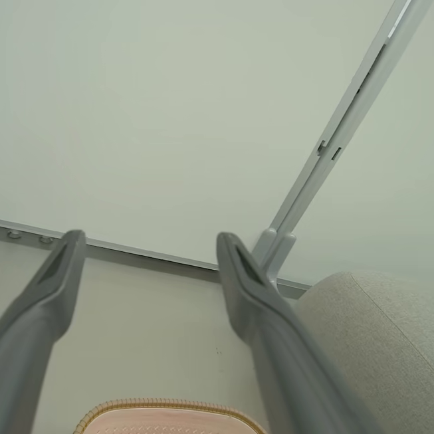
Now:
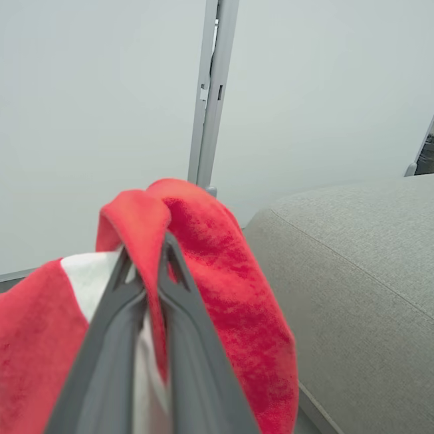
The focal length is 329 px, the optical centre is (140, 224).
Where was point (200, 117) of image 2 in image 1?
[310, 169]
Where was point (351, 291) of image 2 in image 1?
[408, 374]
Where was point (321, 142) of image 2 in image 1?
[416, 234]
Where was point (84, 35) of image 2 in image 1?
[241, 66]
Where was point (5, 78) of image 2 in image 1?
[163, 80]
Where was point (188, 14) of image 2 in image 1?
[338, 76]
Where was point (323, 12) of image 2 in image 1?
out of view
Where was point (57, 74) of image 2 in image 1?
[205, 91]
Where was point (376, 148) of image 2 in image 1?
out of view
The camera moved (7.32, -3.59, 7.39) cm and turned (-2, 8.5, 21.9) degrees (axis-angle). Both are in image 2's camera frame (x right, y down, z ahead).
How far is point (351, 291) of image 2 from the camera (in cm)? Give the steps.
Match in image 1: (408, 374)
Lens distortion: too large to triangulate
Depth by eye ~ 42.6 cm
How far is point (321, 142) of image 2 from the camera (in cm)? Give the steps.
Match in image 1: (416, 234)
Lens distortion: too large to triangulate
Depth by eye ~ 98.1 cm
